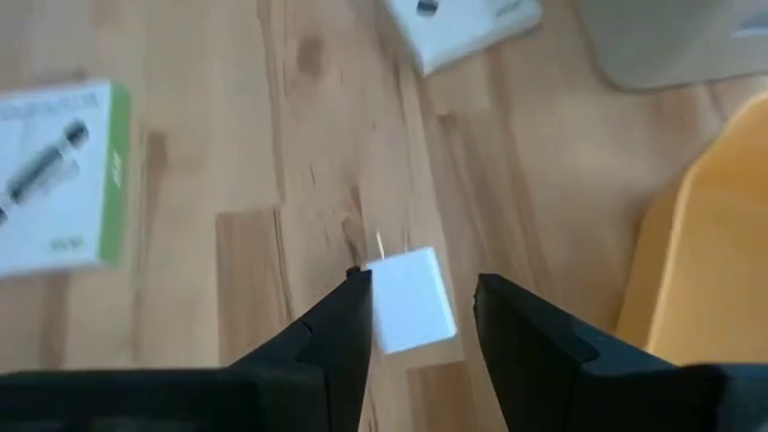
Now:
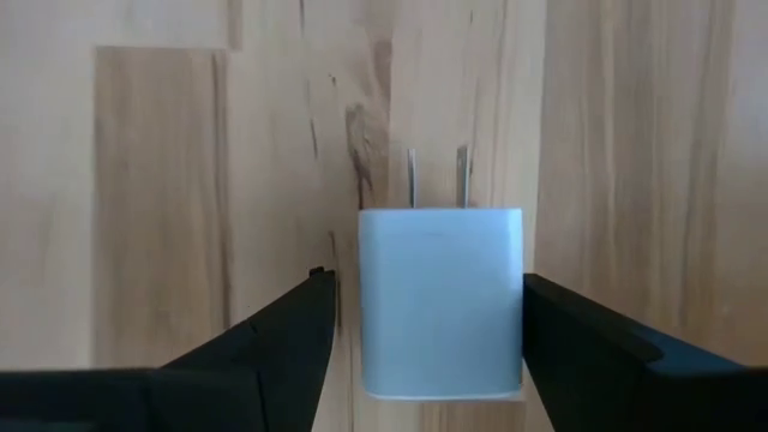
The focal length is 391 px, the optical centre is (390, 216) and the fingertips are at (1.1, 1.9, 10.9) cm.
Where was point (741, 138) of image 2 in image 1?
[542, 207]
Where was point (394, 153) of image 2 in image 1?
[368, 235]
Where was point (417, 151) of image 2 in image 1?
[380, 234]
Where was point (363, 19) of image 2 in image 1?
[343, 179]
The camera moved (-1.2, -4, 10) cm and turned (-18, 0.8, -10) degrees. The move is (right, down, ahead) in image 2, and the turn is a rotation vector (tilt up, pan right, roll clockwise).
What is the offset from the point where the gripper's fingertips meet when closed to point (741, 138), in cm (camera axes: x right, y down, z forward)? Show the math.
In image 1: (542, 207)
Lens distortion: small
With the camera's turn undone = (542, 207) rotated by (18, -0.8, 10) degrees = (553, 108)
Disparity in x = 553 - 741 = -188 px
Pixels from centre = 553 - 390 = 163 px
Depth = (focal length × move right - pixels from centre × move ahead) / disparity = (391 × (-1.2) - 163 × 10) / (-188) = (-469.2 - 1630) / (-188) = -2099.2 / (-188) = 11.2 cm
Right of the camera ≈ 10.2 cm
Down from the camera ≈ -2.3 cm
Offset = (right, down, depth) - fingertips = (10.2, -2.3, 11.2) - (1.1, 1.9, 10.9) = (9.1, -4.2, 0.3) cm
Between the fingers? no
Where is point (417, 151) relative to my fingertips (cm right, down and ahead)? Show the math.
In image 1: (380, 234)
Lens distortion: small
With the camera's turn undone = (380, 234) rotated by (18, -0.8, 10) degrees = (382, 107)
Disparity in y = 107 - 151 = -44 px
Pixels from centre = 107 - 216 = -109 px
Depth = (focal length × move down - pixels from centre × move ahead) / disparity = (391 × (-4) - (-109) × 10) / (-44) = (-1564 - (-1090)) / (-44) = -474 / (-44) = 10.8 cm
Right of the camera = (x - centre x) × depth / focal length = (417 - 390) × 10.8 / 391 = 0.7 cm
Down from the camera = (y - centre y) × depth / focal length = (151 - 216) × 10.8 / 391 = -1.8 cm
Offset = (right, down, depth) - fingertips = (0.7, -1.8, 10.8) - (1.1, 1.9, 10.9) = (-0.4, -3.7, -0.1) cm
Between the fingers? no
